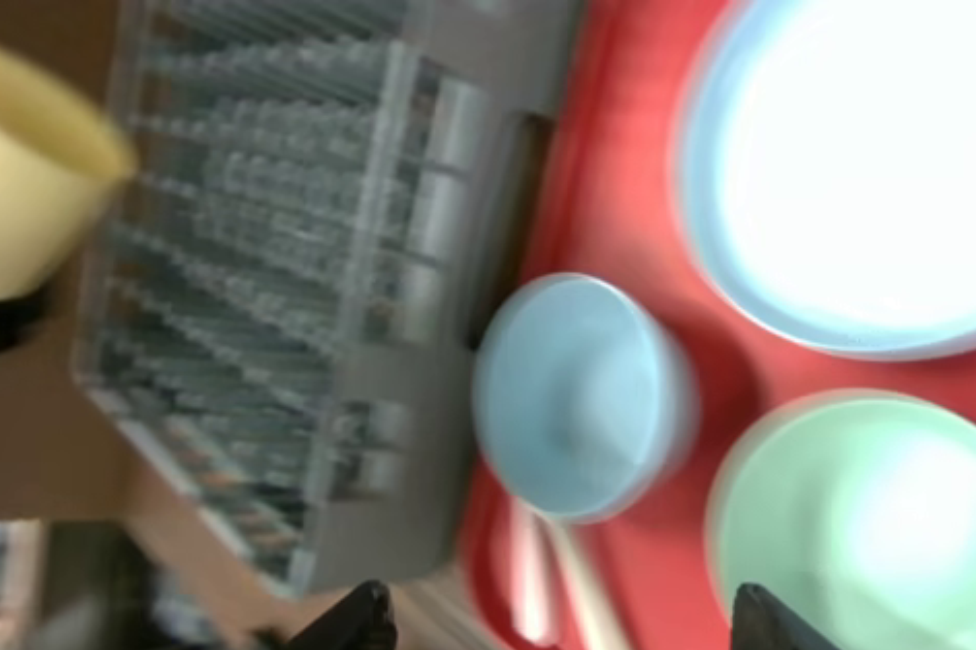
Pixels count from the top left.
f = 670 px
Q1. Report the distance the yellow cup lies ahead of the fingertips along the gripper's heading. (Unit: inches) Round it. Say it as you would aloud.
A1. Eight inches

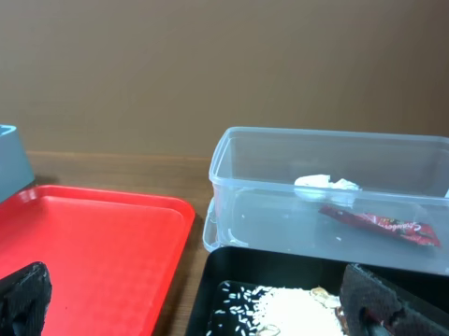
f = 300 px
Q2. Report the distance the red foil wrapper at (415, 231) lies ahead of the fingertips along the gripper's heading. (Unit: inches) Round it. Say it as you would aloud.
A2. Seven inches

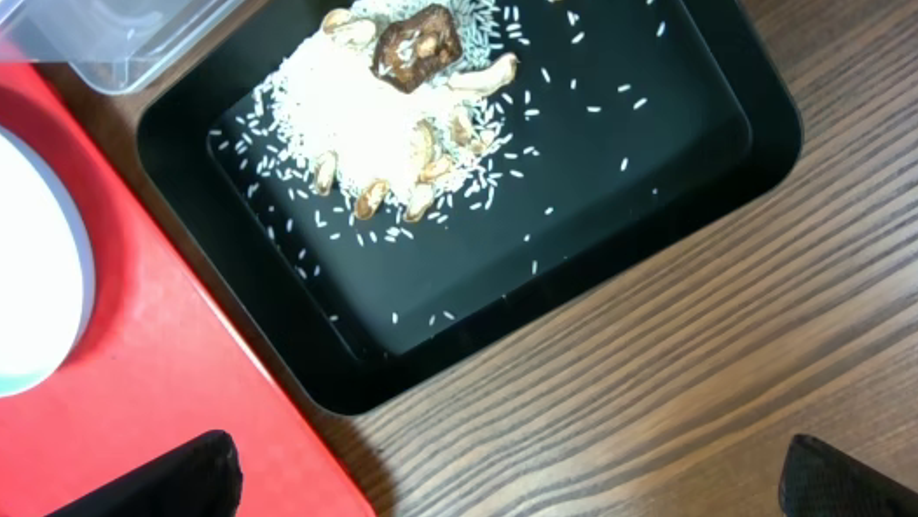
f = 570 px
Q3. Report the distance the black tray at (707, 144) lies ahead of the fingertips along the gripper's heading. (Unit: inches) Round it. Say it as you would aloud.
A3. Eight inches

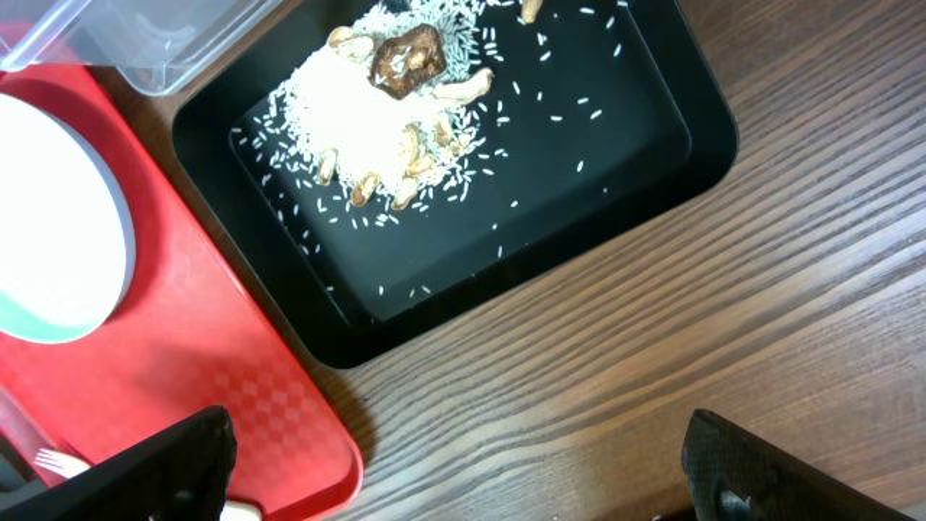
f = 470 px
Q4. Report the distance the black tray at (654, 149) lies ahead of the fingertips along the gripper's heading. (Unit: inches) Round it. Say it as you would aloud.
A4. Eight inches

